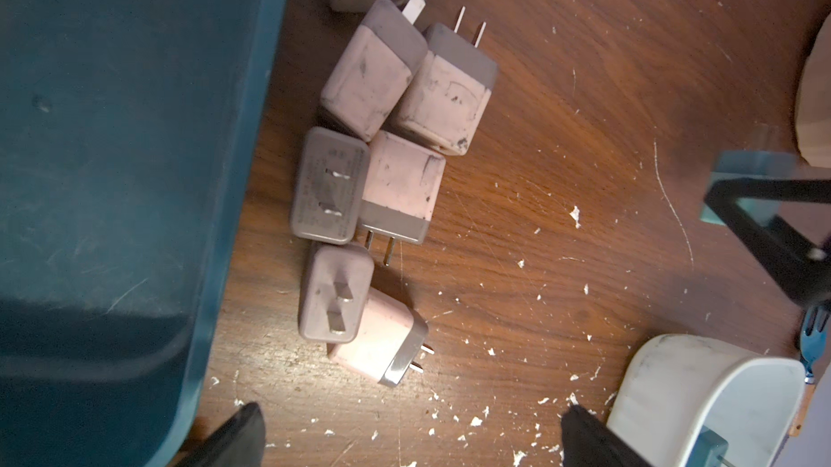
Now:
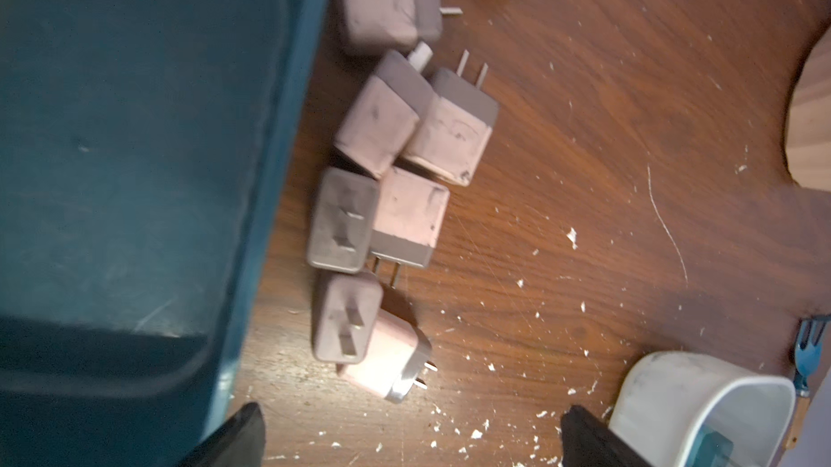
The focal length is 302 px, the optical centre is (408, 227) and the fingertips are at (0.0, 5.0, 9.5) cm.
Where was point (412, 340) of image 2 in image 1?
[407, 320]
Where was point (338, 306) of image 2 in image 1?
[326, 280]
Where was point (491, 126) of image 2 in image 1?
[490, 89]
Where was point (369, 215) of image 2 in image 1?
[359, 181]
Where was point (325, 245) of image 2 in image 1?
[309, 212]
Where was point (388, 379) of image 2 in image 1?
[382, 363]
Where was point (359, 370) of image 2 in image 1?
[351, 352]
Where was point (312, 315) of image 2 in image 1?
[300, 294]
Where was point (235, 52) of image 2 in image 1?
[205, 0]
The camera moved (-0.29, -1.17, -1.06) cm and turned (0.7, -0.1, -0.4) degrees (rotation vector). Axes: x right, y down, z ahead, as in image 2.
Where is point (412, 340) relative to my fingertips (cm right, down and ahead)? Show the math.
Match in image 1: (407, 320)
Lens distortion: small, but non-square pixels can throw off triangulation
Depth by eye ≈ 17.7 cm
Right of the camera ≈ 0.2 cm
Down from the camera ≈ 6.2 cm
From the fingertips = (right, down, depth) - fingertips = (0.2, 6.2, 17.7) - (0.0, 5.0, 9.5) = (0.2, 1.2, 8.2) cm
If I closed now, would that point be between the fingertips? no
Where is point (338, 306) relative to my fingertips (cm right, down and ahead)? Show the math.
Match in image 1: (326, 280)
Lens distortion: small, but non-square pixels can throw off triangulation
Depth by eye ≈ 13.8 cm
Right of the camera ≈ -3.2 cm
Down from the camera ≈ 3.4 cm
From the fingertips = (right, down, depth) - fingertips = (-3.2, 3.4, 13.8) - (0.0, 5.0, 9.5) = (-3.2, -1.6, 4.3) cm
If I closed now, would that point be between the fingertips? no
